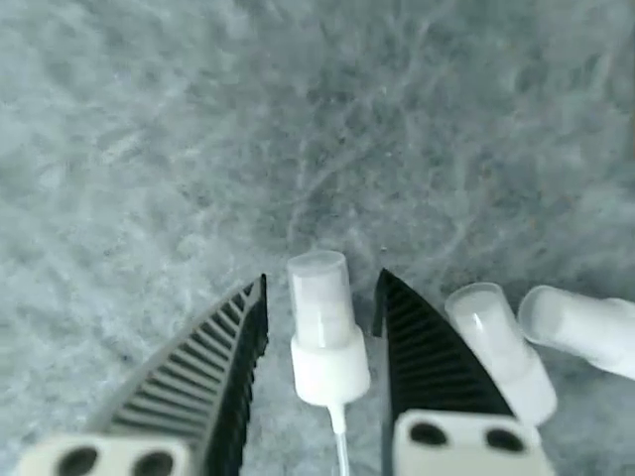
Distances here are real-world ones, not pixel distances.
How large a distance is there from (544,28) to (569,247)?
0.218 ft

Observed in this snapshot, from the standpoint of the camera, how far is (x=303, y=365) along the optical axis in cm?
13.1

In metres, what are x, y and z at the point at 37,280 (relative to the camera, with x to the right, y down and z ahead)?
(-0.092, 0.013, 0.148)

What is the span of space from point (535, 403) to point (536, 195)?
6.2 centimetres

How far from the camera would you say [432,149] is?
13.7 cm

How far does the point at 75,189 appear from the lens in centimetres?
14.1

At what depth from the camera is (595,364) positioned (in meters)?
0.14

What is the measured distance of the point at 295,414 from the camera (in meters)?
0.16

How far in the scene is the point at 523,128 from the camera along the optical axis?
13.5 centimetres

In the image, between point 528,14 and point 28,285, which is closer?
point 528,14

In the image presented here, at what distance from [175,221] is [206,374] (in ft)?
0.20

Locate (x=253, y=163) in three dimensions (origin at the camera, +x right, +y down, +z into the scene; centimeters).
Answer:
(-1.9, -2.4, 13.8)

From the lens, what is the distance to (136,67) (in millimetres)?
133

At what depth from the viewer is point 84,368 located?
15.5 cm

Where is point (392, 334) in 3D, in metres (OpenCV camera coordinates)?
(0.018, 0.023, 0.106)

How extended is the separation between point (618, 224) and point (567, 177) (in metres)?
0.02

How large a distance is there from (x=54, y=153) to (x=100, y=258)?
35 mm

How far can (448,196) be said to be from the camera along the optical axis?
0.458 feet

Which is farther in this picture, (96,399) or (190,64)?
(96,399)

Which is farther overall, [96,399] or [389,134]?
[96,399]

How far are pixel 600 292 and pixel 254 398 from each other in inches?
4.76
